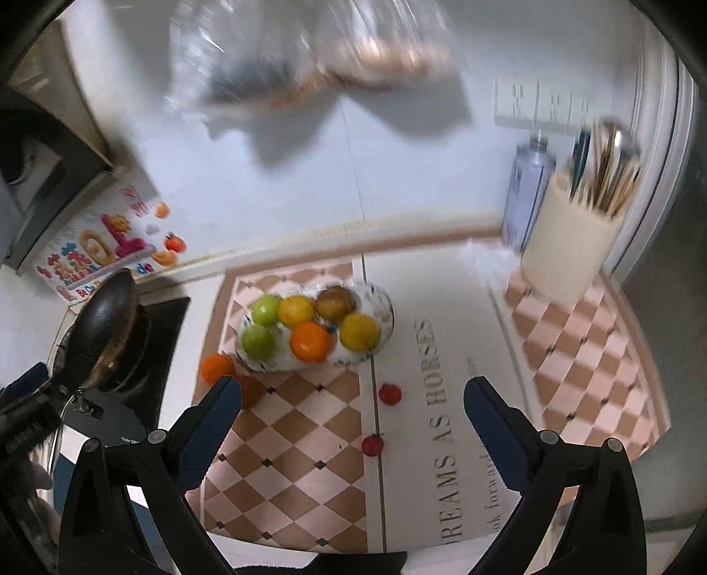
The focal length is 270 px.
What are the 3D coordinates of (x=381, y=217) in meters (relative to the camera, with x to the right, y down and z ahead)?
(0.059, -0.167, 0.532)

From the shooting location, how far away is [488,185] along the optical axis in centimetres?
46.3

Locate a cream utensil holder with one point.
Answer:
(571, 251)

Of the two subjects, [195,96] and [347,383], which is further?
[347,383]

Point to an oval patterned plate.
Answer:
[380, 304]

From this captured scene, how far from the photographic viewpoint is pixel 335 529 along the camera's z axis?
26.5 cm

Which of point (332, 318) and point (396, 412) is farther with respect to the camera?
point (332, 318)

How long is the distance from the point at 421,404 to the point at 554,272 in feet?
1.013

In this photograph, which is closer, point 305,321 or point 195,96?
point 195,96

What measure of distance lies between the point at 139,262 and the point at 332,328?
566 millimetres

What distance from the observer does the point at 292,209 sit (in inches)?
19.80

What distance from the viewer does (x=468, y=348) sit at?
1.286 ft

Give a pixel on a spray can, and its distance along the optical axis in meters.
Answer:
(528,195), 0.384 meters

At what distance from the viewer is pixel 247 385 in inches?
15.03

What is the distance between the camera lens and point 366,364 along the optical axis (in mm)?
409

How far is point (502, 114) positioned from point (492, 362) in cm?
42.1

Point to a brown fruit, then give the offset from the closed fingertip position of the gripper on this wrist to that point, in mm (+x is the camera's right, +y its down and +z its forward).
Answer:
(250, 391), offset (-158, 104, 254)

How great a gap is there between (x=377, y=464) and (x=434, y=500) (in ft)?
0.310

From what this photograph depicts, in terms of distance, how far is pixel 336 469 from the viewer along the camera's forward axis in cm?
32.0

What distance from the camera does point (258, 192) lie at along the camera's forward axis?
0.463 metres

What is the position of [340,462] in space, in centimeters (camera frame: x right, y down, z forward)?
(-1.6, 22.1, 32.6)
